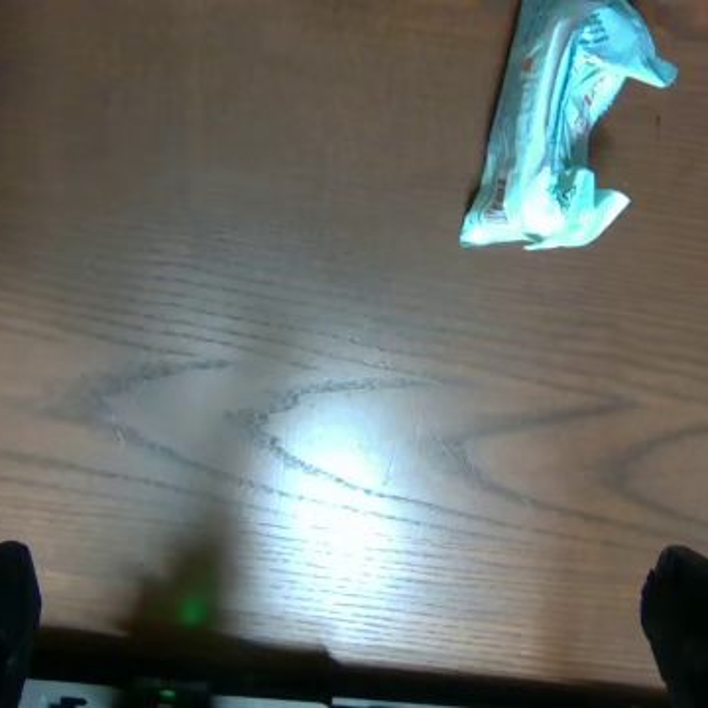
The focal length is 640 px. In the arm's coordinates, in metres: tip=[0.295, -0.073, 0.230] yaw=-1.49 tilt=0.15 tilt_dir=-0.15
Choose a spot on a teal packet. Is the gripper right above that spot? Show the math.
Teal packet: pixel (583, 48)
Spot straight below the gripper: (320, 276)
Error right in the picture ≈ 0.101 m
Error up in the picture ≈ 0.101 m
Picture right, in the arm's axes = (cos(yaw), sin(yaw)) = (cos(-1.49), sin(-1.49)) = (0.081, -0.997)
Picture up, in the arm's axes = (-sin(yaw), cos(yaw)) = (0.997, 0.081)
Move = error right · picture right + error up · picture up = 0.101 · (0.081, -0.997) + 0.101 · (0.997, 0.081) = (0.109, -0.093) m
New position = tip + move = (0.295, -0.073) + (0.109, -0.093) = (0.404, -0.166) m
Distance to move = √(0.109² + (-0.093)²) = 0.143 m
Lined up (within 0.02 m)? 0.143 ≥ 0.02, so no
